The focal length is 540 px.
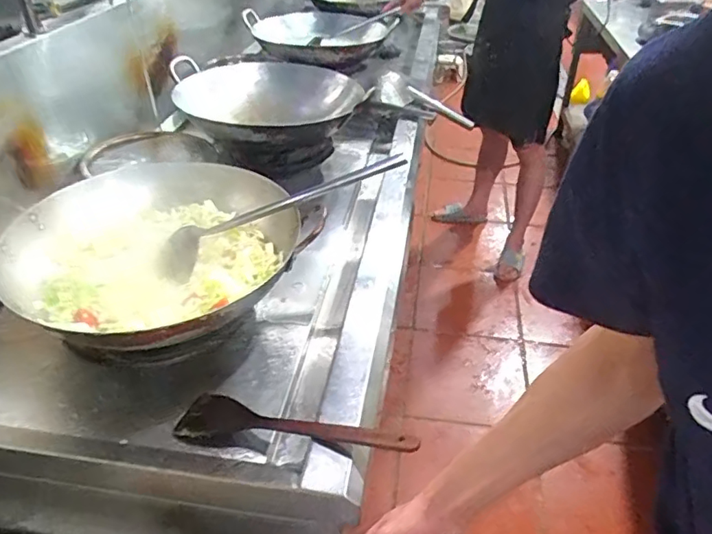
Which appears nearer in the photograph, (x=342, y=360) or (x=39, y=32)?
(x=342, y=360)

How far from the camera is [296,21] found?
2613mm

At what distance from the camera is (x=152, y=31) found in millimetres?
1743

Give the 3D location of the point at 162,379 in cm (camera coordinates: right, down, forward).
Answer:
(-31.9, 18.6, 89.8)

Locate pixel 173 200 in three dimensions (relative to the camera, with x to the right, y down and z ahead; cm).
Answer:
(-38.2, -14.0, 113.9)

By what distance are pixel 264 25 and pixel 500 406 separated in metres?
1.844

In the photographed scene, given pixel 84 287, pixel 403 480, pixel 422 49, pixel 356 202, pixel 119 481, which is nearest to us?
pixel 119 481

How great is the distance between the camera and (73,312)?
890mm

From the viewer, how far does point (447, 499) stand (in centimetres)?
54.1

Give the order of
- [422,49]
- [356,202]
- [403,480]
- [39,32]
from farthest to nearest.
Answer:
1. [422,49]
2. [403,480]
3. [356,202]
4. [39,32]

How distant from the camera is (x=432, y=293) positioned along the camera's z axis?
2337mm

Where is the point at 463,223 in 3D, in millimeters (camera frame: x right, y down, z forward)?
(536, -218, 2724)

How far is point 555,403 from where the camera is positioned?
49.7cm

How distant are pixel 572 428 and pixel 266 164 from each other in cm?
115.4

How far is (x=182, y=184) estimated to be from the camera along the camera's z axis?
1144 mm

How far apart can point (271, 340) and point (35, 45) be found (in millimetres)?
816

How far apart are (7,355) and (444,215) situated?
2114mm

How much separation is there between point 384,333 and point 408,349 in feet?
3.709

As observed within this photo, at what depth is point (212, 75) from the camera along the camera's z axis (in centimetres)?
167.1

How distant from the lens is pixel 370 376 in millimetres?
831

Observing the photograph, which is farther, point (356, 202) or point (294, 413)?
point (356, 202)

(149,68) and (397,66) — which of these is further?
(397,66)

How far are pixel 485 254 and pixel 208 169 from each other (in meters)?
1.688
